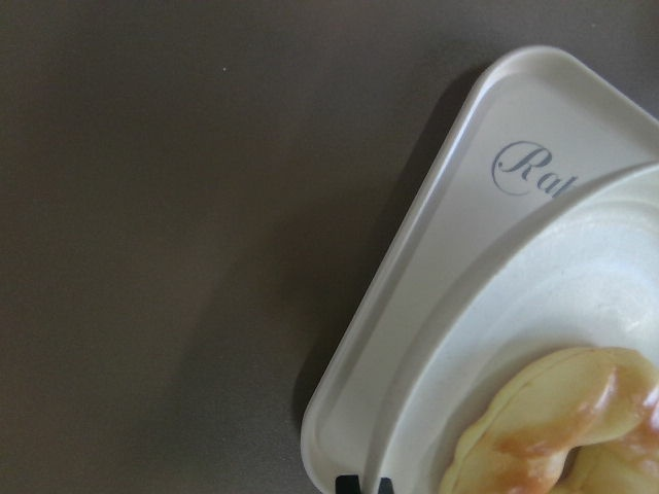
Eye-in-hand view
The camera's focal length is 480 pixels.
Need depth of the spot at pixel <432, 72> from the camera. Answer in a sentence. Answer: The distance from the camera to the spot at pixel <432, 72> comes out to 0.210 m.
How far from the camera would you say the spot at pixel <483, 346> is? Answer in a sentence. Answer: The spot at pixel <483, 346> appears at a camera distance of 0.177 m.
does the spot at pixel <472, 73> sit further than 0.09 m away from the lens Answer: Yes
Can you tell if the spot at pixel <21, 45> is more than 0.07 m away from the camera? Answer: Yes
